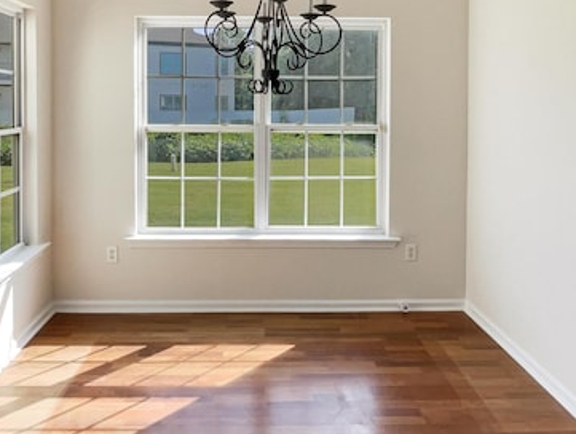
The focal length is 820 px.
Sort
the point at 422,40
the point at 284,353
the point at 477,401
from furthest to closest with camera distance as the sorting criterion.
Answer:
the point at 422,40
the point at 284,353
the point at 477,401

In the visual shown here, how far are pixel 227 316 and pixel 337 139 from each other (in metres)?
1.47

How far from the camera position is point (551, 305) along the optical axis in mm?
4170

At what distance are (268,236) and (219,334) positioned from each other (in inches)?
35.3

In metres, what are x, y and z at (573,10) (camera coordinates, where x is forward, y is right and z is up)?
(3.88, 1.34, 0.97)

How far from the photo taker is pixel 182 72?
18.8ft

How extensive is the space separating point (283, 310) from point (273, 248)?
0.44m

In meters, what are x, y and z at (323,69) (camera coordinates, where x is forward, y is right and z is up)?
(5.76, 0.25, 1.04)

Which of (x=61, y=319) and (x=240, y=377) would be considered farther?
(x=61, y=319)

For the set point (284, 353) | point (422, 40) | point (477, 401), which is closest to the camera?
point (477, 401)

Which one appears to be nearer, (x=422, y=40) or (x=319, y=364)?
(x=319, y=364)

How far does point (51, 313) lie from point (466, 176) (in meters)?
3.03

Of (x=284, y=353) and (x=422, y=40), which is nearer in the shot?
(x=284, y=353)

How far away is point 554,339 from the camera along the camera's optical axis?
13.5 feet

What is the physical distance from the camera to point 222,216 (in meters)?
5.82

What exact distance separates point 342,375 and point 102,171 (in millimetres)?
2322

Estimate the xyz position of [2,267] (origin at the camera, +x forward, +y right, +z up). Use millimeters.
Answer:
(4611, -1628, -286)

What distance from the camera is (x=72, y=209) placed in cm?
562

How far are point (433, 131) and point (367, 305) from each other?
4.27 ft

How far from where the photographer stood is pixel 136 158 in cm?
564

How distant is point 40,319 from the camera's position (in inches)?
208

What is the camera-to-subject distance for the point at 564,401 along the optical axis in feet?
13.0

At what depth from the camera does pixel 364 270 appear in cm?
576
